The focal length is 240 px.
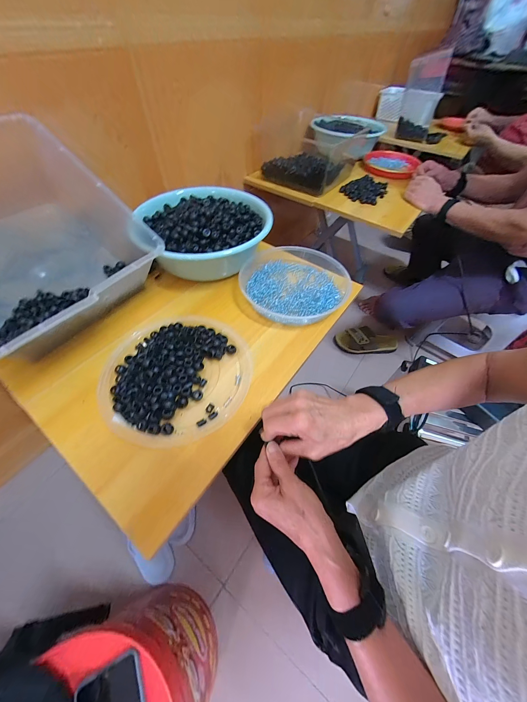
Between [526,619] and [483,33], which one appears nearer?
[526,619]

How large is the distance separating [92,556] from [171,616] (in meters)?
0.413

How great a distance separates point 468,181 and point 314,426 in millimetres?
1014

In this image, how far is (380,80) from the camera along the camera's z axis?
1.440m

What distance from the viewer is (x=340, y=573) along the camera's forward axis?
0.220 metres

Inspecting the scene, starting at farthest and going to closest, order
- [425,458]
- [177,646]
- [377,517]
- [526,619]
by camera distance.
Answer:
1. [177,646]
2. [425,458]
3. [377,517]
4. [526,619]

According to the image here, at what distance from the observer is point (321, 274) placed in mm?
566

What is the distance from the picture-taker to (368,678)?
0.654 feet

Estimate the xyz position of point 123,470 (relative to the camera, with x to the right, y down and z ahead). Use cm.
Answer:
(-17.9, 15.2, 30.8)

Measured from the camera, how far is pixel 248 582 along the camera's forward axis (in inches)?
25.77

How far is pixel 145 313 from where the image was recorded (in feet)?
1.653

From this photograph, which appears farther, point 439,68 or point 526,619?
point 439,68

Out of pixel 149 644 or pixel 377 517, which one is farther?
pixel 149 644

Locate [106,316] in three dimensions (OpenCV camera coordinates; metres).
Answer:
(-0.314, -0.069, 0.484)

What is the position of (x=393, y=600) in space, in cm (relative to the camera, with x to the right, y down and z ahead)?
(14.0, 26.8, 26.0)

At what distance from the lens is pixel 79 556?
27.51 inches

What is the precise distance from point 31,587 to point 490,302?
1.516m

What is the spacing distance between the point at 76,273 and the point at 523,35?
8.077 ft

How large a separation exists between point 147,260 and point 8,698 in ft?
1.978

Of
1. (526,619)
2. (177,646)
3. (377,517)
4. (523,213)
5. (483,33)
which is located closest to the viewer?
(526,619)

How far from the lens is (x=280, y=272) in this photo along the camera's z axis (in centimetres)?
56.5

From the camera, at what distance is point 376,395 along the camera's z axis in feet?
0.985

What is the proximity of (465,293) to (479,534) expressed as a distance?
0.759 metres
